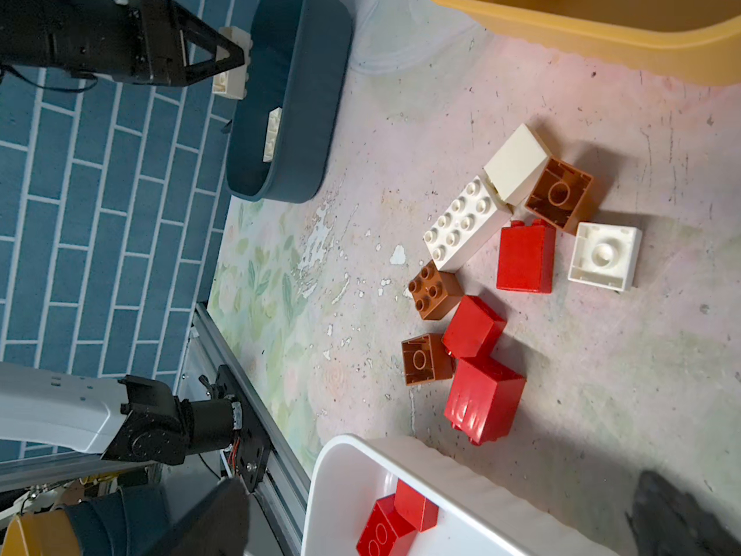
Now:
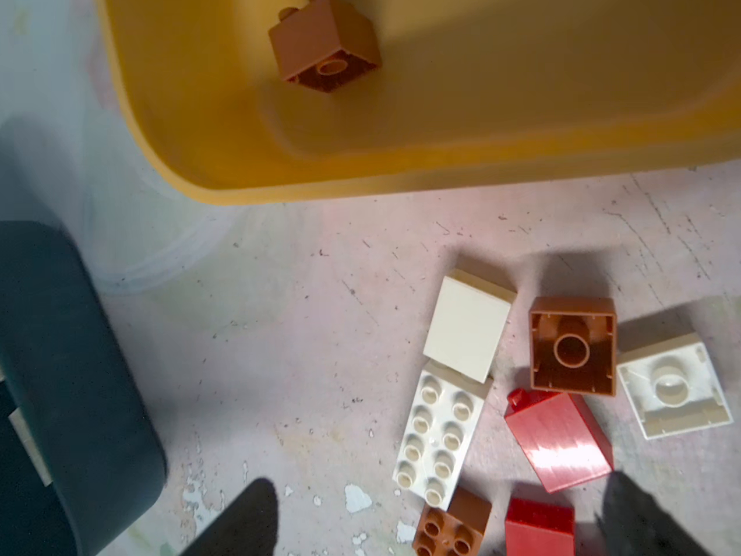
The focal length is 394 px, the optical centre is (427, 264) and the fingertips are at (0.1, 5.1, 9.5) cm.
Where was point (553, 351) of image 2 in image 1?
[549, 190]
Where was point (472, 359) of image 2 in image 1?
[506, 182]
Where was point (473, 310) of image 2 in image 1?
[524, 147]
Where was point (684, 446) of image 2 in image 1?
[592, 313]
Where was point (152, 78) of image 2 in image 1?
out of view
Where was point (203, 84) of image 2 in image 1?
out of view
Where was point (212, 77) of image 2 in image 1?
out of view
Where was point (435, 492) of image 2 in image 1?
[439, 254]
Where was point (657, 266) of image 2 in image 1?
[649, 181]
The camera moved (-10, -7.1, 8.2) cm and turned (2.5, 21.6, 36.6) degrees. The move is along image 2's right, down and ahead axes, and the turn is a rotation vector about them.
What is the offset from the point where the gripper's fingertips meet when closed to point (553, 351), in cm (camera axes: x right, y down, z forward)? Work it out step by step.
Same point in image 1: (549, 190)
Lens distortion: small
Corrected for the turn = (549, 190) rotated by (-2.5, -21.6, -36.6) degrees = (346, 197)
Parallax in x = 346 − 553 = -207 px
Pixels from centre = 346 − 427 = -81 px
Depth = (focal length × move right − pixels from centre × move ahead) / parallax = (394 × (-10) − (-81) × 8.2) / (-207) = (-3940 − (-664.2)) / (-207) = -3275.8 / (-207) = 15.8 cm
Right of the camera ≈ 5.1 cm
Down from the camera ≈ 3.3 cm
From the fingertips = (right, down, depth) − fingertips = (5.1, 3.3, 15.8) − (0.1, 5.1, 9.5) = (5.0, -1.8, 6.3) cm
Would the fingertips close on that exact spot? no
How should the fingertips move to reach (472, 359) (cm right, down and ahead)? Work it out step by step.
Same point in image 1: (506, 182)
Lens distortion: small
Corrected for the turn = (506, 182) rotated by (-2.5, -21.6, -36.6) degrees = (305, 213)
Parallax in x = 305 − 472 = -167 px
Pixels from centre = 305 − 427 = -122 px
Depth = (focal length × move right − pixels from centre × move ahead) / parallax = (394 × (-10) − (-122) × 8.2) / (-167) = (-3940 − (-1000.4)) / (-167) = -2939.6 / (-167) = 17.6 cm
Right of the camera ≈ 2.0 cm
Down from the camera ≈ 3.9 cm
From the fingertips = (right, down, depth) − fingertips = (2.0, 3.9, 17.6) − (0.1, 5.1, 9.5) = (1.9, -1.2, 8.1) cm
Would the fingertips close on that exact spot? no
